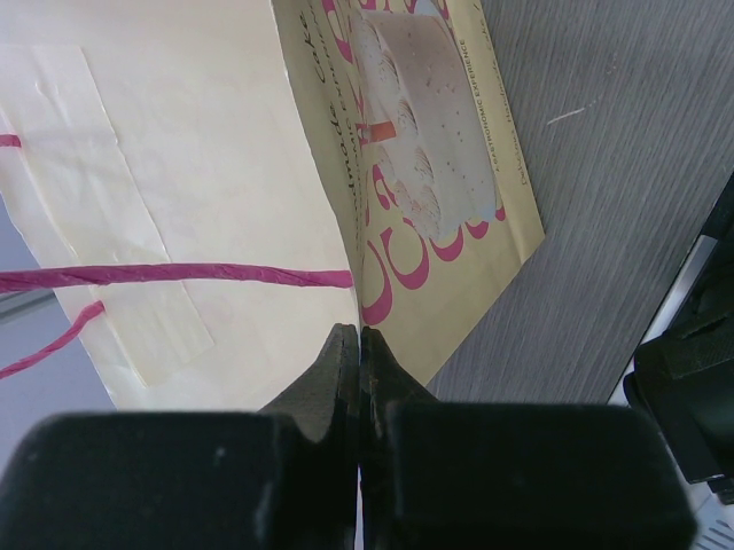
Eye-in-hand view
| dist the surface at (x=528, y=241) to the surface at (x=407, y=222) | 15.3 cm |
| depth at the surface at (x=407, y=222) | 18.1 cm |
| the surface at (x=554, y=102) depth | 29.5 cm |
| the surface at (x=528, y=241) distance to camera | 30.2 cm |
| distance from camera to the surface at (x=112, y=320) | 28.7 cm |
| measured depth of the surface at (x=568, y=94) | 28.9 cm |
